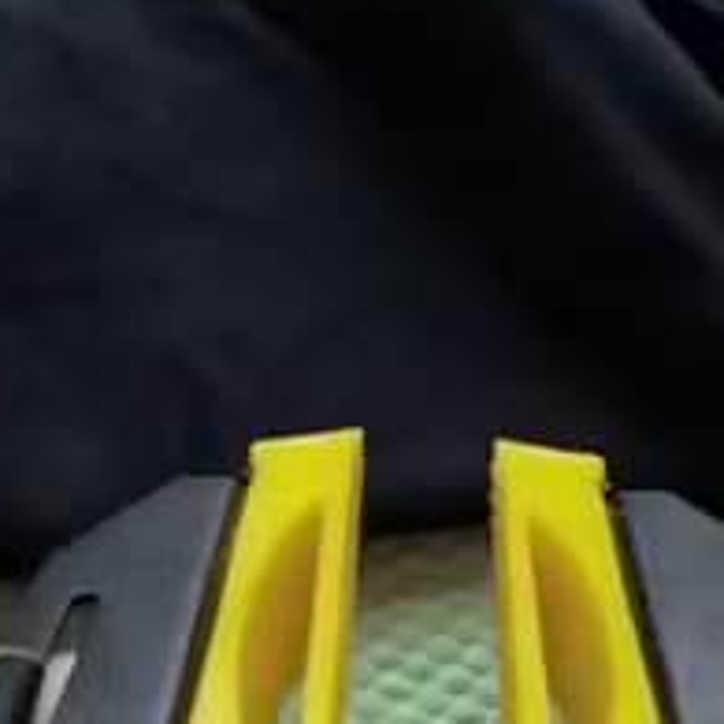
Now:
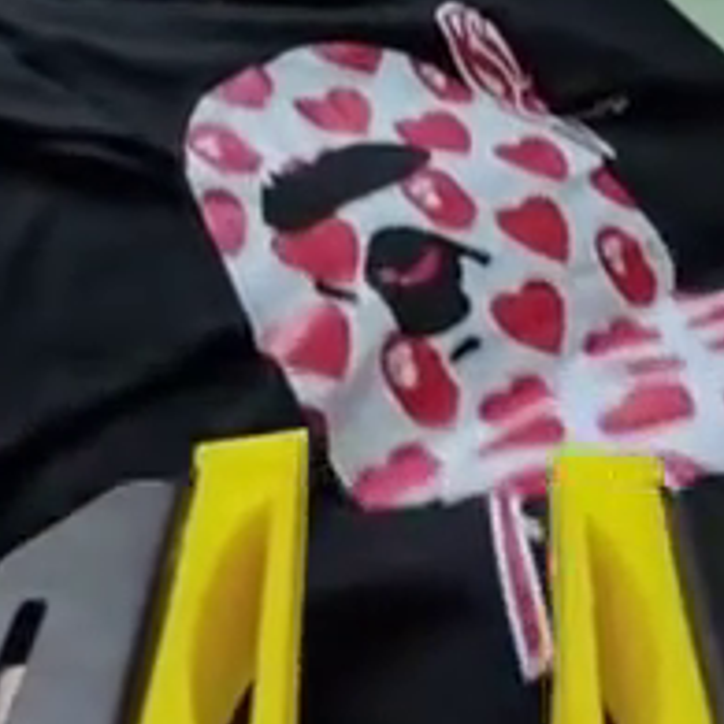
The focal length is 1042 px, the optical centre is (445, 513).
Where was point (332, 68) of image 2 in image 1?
out of view
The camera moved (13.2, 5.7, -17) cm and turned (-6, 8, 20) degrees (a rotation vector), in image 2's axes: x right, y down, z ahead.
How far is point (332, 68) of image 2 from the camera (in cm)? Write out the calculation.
In image 1: out of view, so can't triangulate
Estimated depth ≈ 52.2 cm
